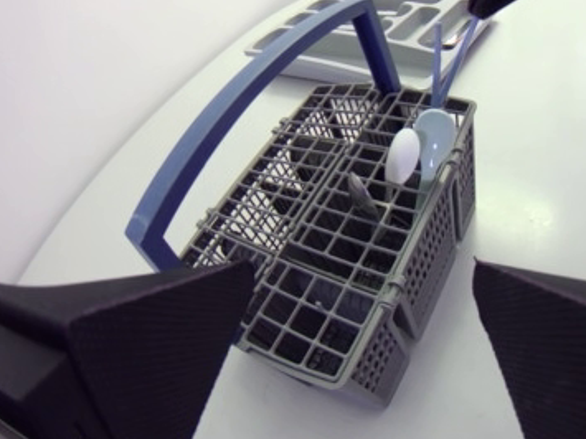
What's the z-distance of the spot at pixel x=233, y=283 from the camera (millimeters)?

about 98mm

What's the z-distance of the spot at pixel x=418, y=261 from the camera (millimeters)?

about 215mm

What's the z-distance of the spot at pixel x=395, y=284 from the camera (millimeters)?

about 183mm

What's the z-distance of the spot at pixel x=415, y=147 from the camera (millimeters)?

about 201mm

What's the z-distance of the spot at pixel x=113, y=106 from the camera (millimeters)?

about 671mm

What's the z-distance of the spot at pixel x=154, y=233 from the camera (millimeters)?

about 147mm

